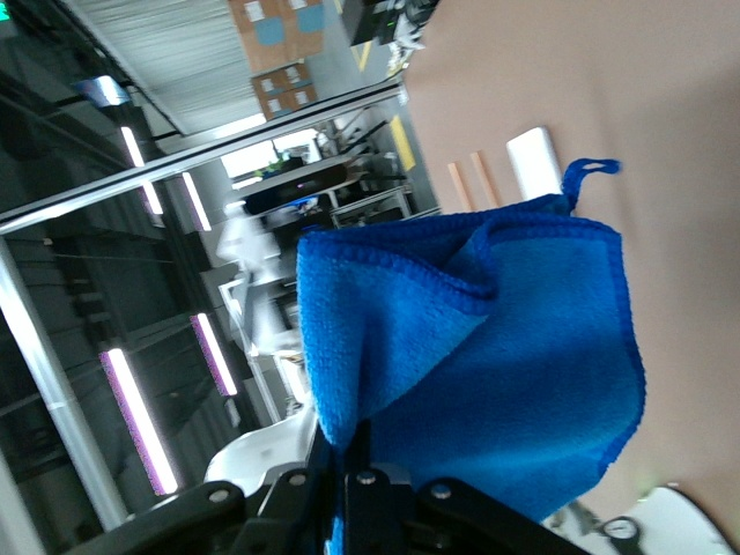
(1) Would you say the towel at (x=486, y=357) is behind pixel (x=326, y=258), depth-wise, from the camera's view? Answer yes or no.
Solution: yes
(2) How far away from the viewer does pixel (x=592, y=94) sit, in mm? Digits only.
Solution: 550
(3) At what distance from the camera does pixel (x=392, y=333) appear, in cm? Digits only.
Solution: 14.4
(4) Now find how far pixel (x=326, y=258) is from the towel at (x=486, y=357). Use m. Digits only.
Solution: 0.069
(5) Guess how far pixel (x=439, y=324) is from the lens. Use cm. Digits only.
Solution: 14.0
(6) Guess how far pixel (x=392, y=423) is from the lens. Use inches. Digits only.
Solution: 6.1
